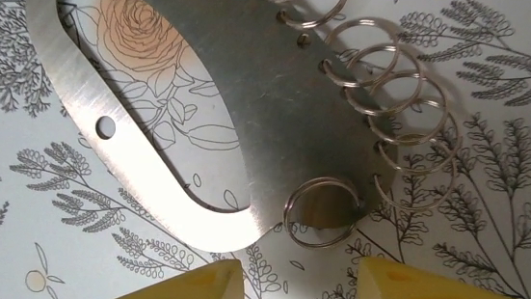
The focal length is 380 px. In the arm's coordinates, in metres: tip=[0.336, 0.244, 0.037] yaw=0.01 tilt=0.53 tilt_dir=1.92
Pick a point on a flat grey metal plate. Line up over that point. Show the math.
Flat grey metal plate: at (236, 69)
Where the gripper would land: (314, 251)
Gap right in the picture ≈ -0.024 m
Gap up in the picture ≈ 0.058 m
Picture right, in the arm's axes = (cos(yaw), sin(yaw)) = (cos(0.01), sin(0.01)) = (1.000, 0.010)
Picture up, in the arm's axes = (-sin(yaw), cos(yaw)) = (-0.010, 1.000)
Move = gap right × picture right + gap up × picture up = -0.024 × (1.000, 0.010) + 0.058 × (-0.010, 1.000) = (-0.025, 0.058) m
New position = tip + move = (0.336, 0.244) + (-0.025, 0.058) = (0.311, 0.302) m
Distance to move = √((-0.025)² + 0.058²) = 0.063 m
Lined up before the move (within 0.02 m)? 0.063 ≥ 0.02, so no
